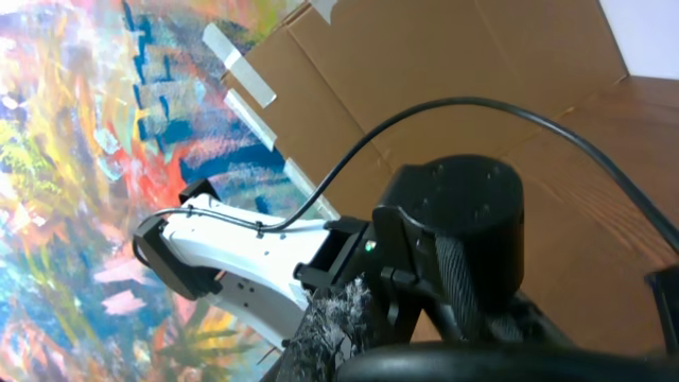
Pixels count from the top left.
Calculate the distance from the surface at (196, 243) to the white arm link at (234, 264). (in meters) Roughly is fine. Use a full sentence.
The vector from the surface at (196, 243) to the white arm link at (234, 264) has a length of 0.04 m.
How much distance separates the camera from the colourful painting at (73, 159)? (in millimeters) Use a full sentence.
The distance between the lens and the colourful painting at (73, 159) is 929 mm.
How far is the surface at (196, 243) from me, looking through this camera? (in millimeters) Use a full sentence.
The camera sees the surface at (196, 243) at a depth of 314 mm.
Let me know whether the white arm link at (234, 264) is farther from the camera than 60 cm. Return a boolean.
false
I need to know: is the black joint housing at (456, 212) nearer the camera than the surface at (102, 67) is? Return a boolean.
true
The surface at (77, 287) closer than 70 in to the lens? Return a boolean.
true
